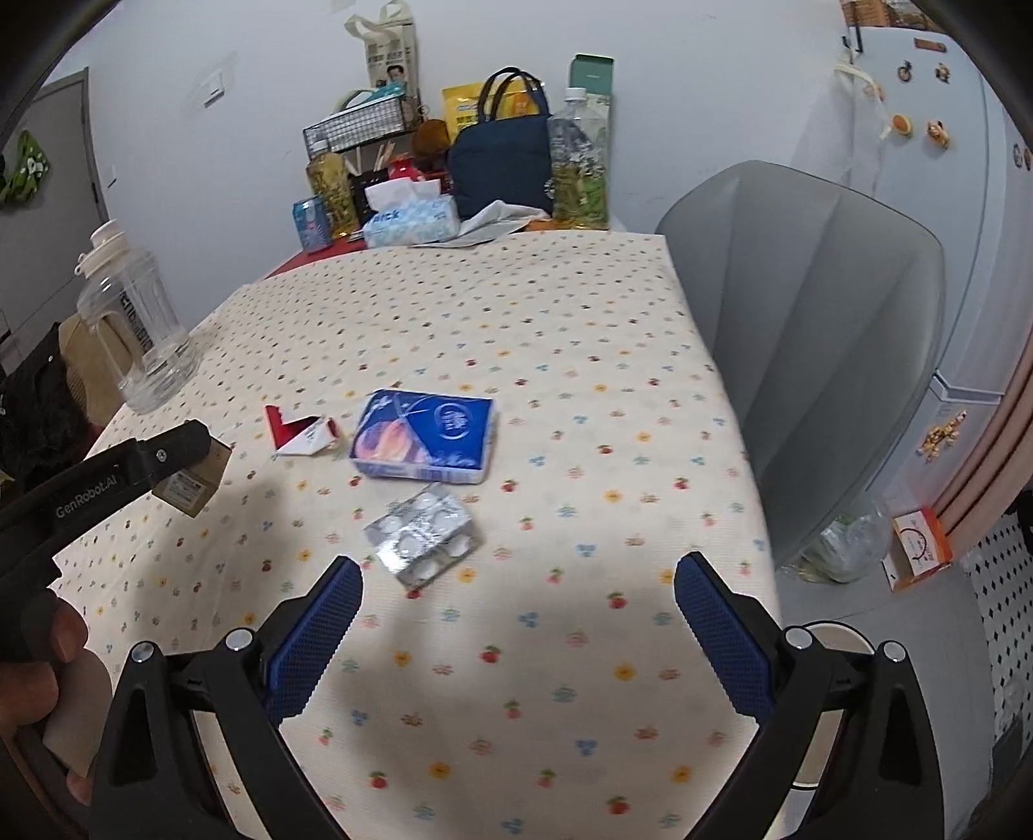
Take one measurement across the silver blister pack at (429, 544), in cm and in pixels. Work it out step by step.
True span ≈ 3.5 cm
Edges: (400, 504), (446, 568)
Apparent span = √((446 − 400)² + (568 − 504)²) = 79 px
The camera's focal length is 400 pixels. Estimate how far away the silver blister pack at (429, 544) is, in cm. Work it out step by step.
Distance = focal length × true span ÷ apparent span = 400 × 3.5 ÷ 79 = 17.7 cm
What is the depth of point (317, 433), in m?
0.233
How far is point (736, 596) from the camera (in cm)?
8.0
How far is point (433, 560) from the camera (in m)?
0.165
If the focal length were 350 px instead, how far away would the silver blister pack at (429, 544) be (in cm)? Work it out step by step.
Distance = focal length × true span ÷ apparent span = 350 × 3.5 ÷ 79 = 15.5 cm
